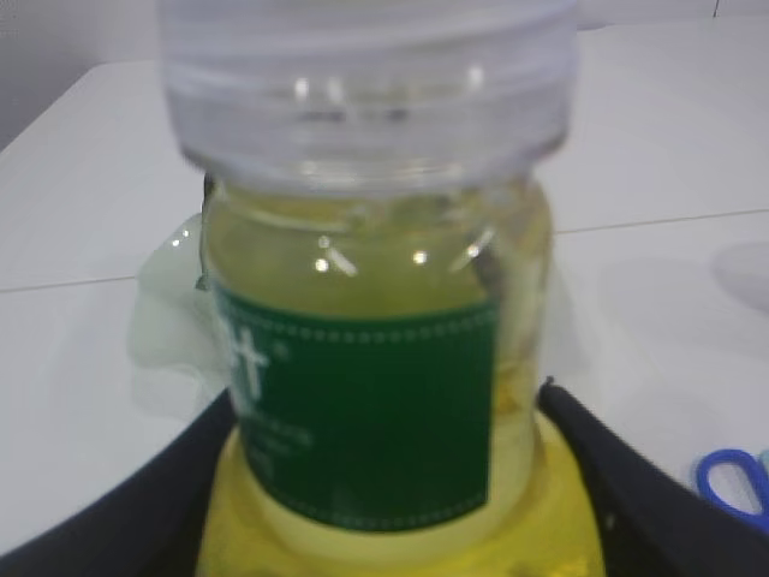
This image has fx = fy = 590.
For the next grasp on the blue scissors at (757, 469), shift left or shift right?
Right

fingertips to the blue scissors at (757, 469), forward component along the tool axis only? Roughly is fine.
About 10 cm

